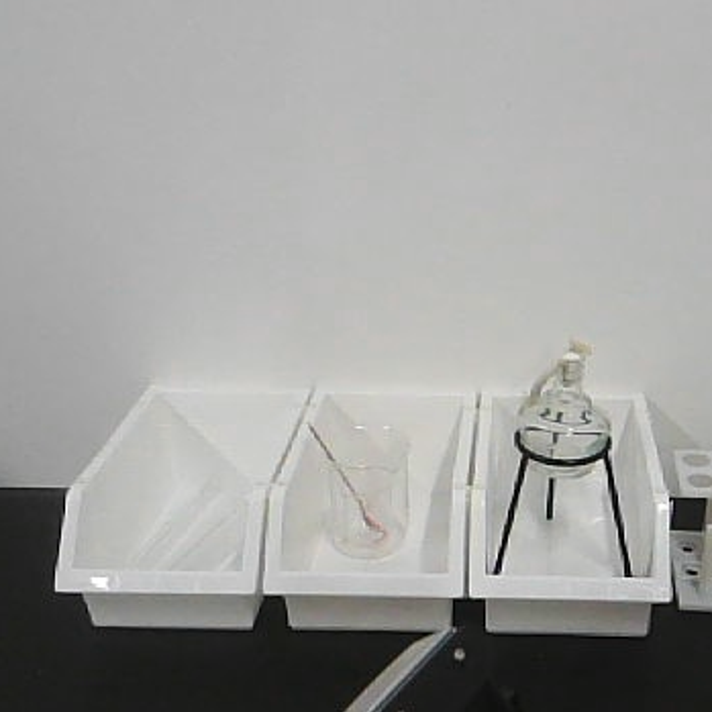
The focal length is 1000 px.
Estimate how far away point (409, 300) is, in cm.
91.7
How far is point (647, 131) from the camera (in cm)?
84.6
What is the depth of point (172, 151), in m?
0.871
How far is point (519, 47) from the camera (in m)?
0.819
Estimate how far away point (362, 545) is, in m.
0.908
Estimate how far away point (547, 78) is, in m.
0.832
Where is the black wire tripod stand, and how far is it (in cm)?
(604, 458), 95.3 cm
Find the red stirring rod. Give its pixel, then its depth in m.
(376, 525), 0.921 m
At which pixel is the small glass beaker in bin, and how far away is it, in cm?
(372, 464), 96.5 cm
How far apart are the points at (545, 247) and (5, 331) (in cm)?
51.5
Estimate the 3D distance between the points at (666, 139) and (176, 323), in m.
0.472
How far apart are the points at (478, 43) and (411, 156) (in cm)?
10.9
